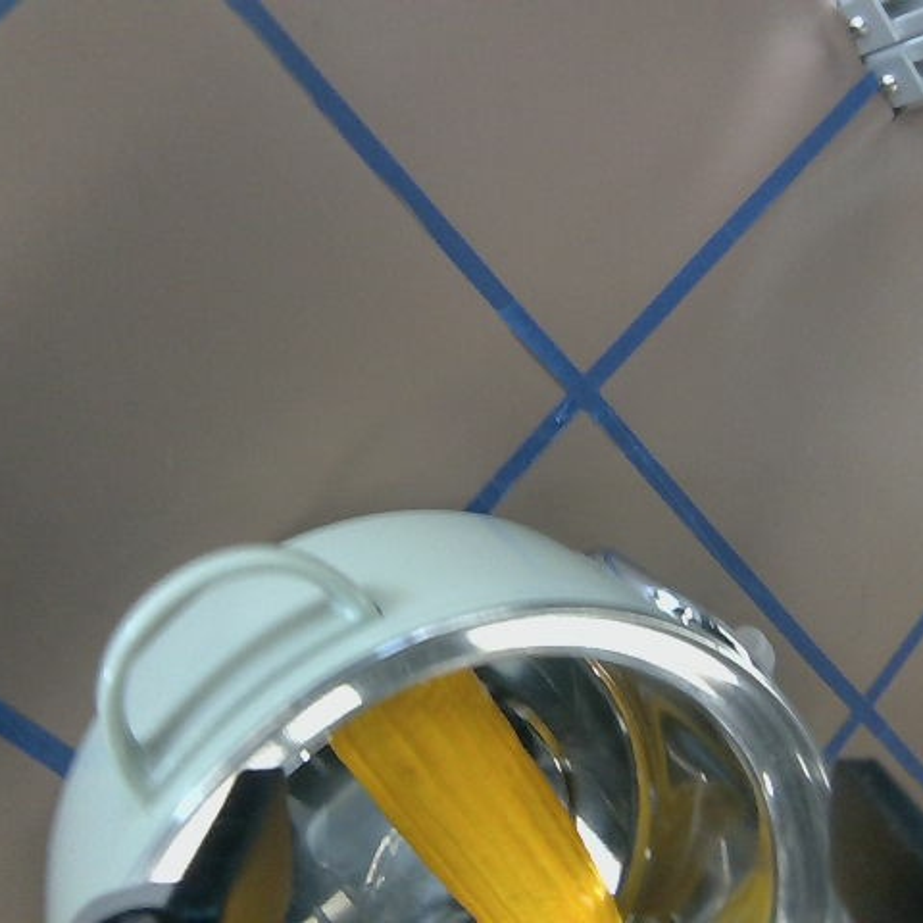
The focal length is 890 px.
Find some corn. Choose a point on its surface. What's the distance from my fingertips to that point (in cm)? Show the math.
Where the fingertips would meet: pixel (550, 784), depth: about 16.0 cm
Corn: pixel (468, 810), depth: about 27.5 cm
Forward = object depth - fingertip depth = 27.5 - 16.0 = 11.5 cm
Right of the fingertips: about -1.7 cm
Down from the fingertips: about 5.0 cm
Total distance = sqrt(forward^2 + right^2 + down^2) = sqrt(11.5^2 + (-1.7)^2 + 5.0^2) = 12.7 cm
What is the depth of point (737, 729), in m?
0.273
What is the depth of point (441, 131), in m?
0.339
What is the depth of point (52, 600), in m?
0.309
